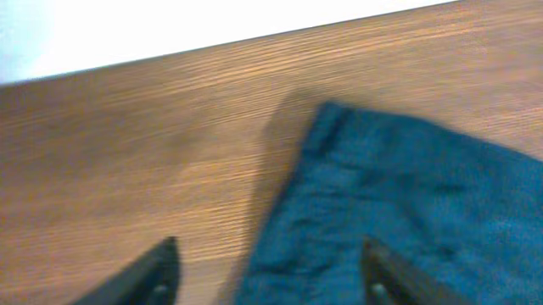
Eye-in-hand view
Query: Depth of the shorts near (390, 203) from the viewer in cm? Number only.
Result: 19
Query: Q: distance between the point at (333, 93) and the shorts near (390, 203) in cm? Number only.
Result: 9
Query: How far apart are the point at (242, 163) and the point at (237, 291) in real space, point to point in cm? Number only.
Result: 8
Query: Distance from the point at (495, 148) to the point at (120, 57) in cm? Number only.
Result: 27
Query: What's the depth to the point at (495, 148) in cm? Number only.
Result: 19
